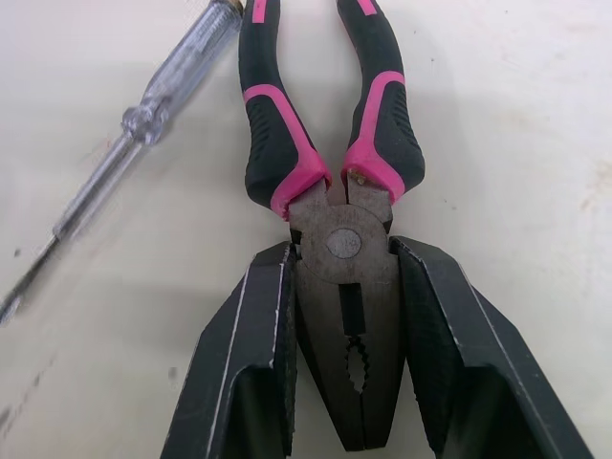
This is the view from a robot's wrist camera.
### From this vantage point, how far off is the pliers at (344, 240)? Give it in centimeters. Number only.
8.8

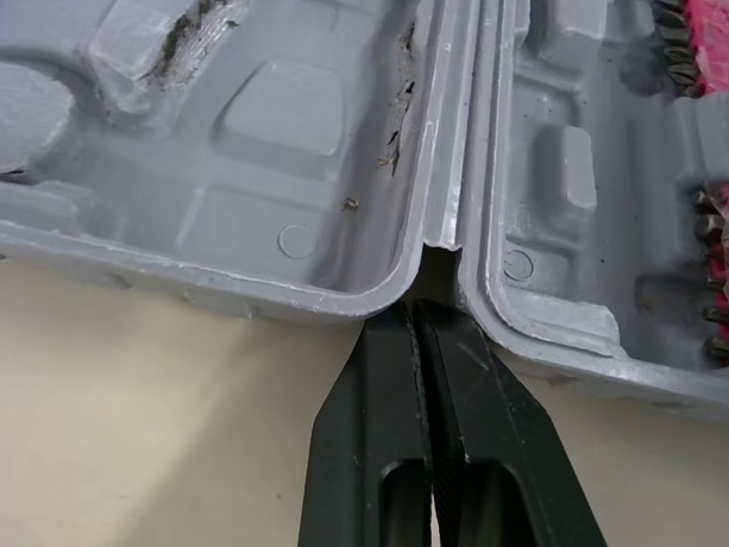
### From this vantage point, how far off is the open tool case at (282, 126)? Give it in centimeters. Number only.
11.1

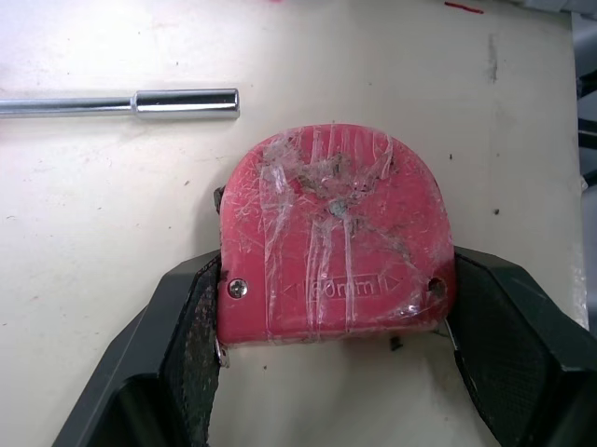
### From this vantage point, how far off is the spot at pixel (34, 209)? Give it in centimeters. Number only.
10.1

